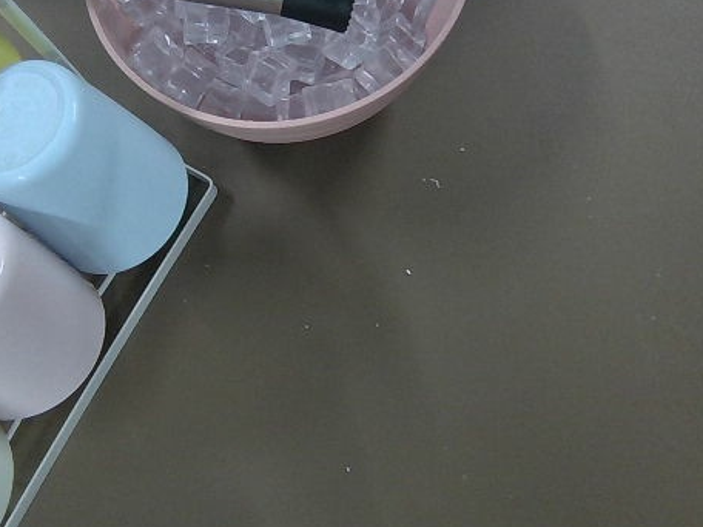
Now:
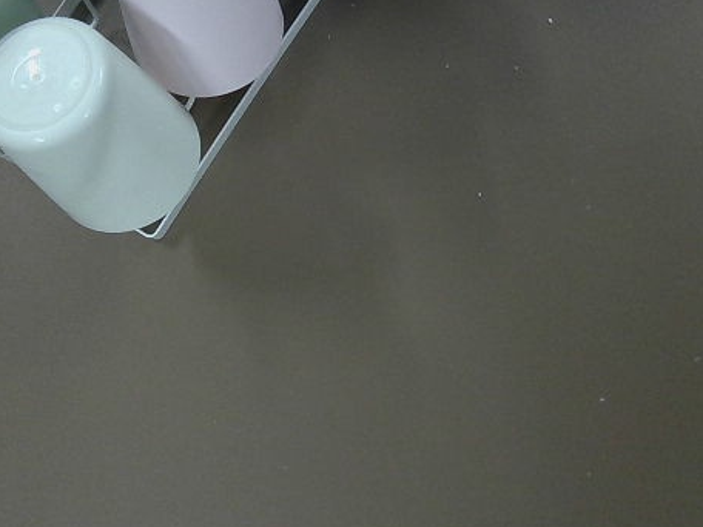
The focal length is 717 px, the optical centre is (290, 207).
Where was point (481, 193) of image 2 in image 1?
[350, 467]
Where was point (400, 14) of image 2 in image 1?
[255, 273]
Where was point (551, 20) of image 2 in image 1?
[408, 270]
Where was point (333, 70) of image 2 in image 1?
[190, 337]
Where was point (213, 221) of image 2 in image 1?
[66, 517]
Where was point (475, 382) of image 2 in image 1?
out of view
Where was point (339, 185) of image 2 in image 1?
[200, 467]
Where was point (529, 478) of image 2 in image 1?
out of view
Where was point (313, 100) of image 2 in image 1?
[170, 372]
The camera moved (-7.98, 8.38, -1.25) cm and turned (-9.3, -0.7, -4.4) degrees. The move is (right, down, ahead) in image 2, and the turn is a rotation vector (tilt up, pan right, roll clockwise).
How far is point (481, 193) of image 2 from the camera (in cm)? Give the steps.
Same point in image 1: (350, 467)
Lens distortion: small
Corrected for the turn = (350, 467) rotated by (9.3, 0.7, 4.4) degrees = (341, 346)
Parallax in y = 346 - 193 = 153 px
Pixels from centre = 346 - 207 = 139 px
Depth = (focal length · move down - pixels from centre · move ahead) / parallax = (717 · 8.38 - 139 · (-1.25)) / 153 = (6008.46 - (-173.75)) / 153 = 6182.21 / 153 = 40.4 cm
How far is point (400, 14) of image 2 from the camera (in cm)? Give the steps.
Same point in image 1: (255, 273)
Lens distortion: small
Corrected for the turn = (255, 273) rotated by (9.3, 0.7, 4.4) degrees = (263, 154)
Parallax in y = 154 - 14 = 140 px
Pixels from centre = 154 - 207 = -53 px
Depth = (focal length · move down - pixels from centre · move ahead) / parallax = (717 · 8.38 - (-53) · (-1.25)) / 140 = (6008.46 - 66.25) / 140 = 5942.21 / 140 = 42.4 cm
